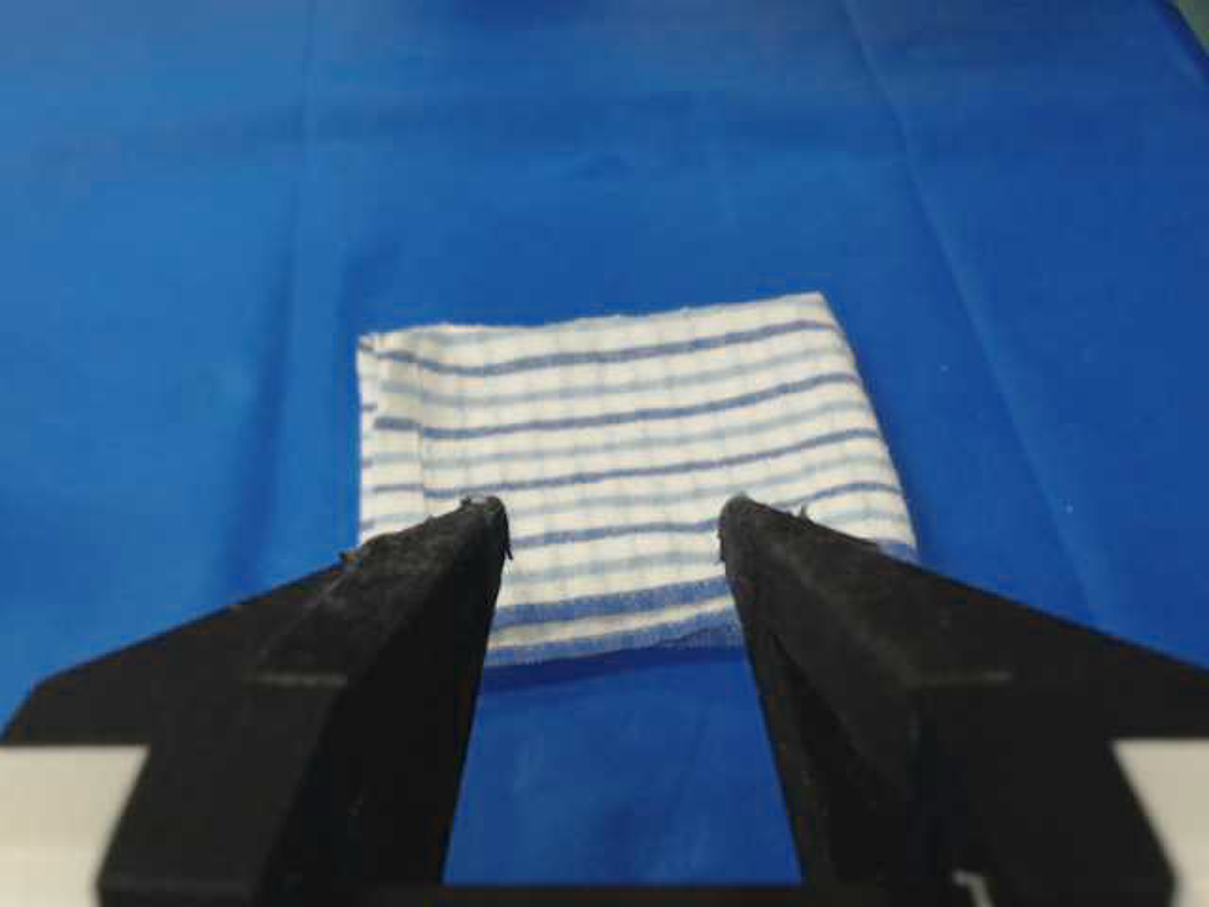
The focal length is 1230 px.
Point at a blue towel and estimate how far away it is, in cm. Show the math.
Position in the image: (624, 446)
Edges: (359, 505), (889, 460)
Apparent span = √((889 - 359)² + (505 - 460)²) = 532 px
True span ≈ 18.6 cm
Depth = focal length × true span / apparent span = 1230 × 18.6 / 532 = 43.0 cm
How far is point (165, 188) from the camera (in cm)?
53.7
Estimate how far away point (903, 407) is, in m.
0.464
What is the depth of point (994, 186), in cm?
55.8
